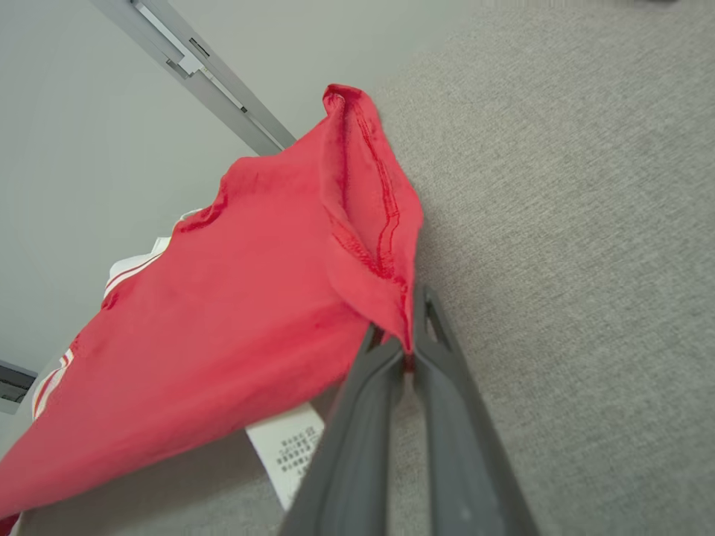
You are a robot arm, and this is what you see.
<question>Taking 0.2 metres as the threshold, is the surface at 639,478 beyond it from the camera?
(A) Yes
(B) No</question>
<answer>B</answer>
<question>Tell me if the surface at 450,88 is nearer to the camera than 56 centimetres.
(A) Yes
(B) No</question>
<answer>A</answer>
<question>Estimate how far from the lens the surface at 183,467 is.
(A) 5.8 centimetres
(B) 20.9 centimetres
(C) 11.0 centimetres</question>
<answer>B</answer>
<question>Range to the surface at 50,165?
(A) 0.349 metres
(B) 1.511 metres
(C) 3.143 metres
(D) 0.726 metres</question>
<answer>D</answer>
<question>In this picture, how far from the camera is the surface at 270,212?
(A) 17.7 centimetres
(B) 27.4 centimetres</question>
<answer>B</answer>
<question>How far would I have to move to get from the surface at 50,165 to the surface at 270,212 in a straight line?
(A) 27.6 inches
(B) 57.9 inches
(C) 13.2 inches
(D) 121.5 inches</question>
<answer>A</answer>
